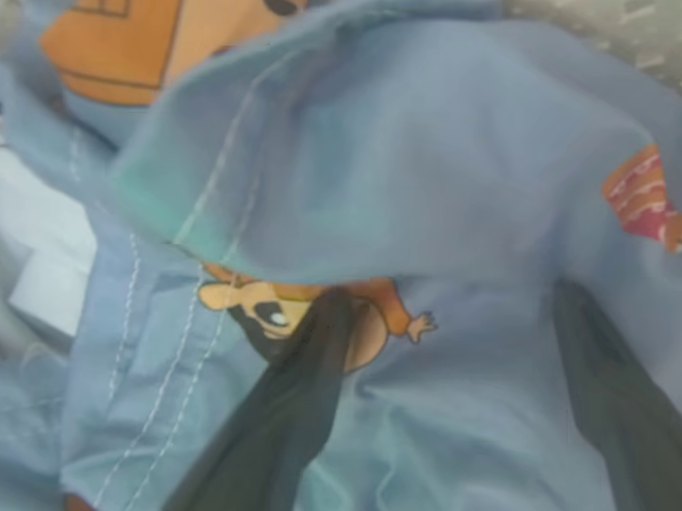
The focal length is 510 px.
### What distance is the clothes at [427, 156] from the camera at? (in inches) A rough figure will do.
Measured from the camera, the clothes at [427, 156] is 3 inches away.

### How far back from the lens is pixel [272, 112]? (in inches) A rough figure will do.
The range from the camera to pixel [272, 112] is 3 inches.

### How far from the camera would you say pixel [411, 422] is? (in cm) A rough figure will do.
Measured from the camera, pixel [411, 422] is 10 centimeters away.

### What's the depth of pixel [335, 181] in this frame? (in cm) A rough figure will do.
Looking through the camera, pixel [335, 181] is about 7 centimeters away.

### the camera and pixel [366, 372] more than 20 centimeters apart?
No

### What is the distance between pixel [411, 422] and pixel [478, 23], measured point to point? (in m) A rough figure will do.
Pixel [478, 23] lies at a distance from pixel [411, 422] of about 0.07 meters.

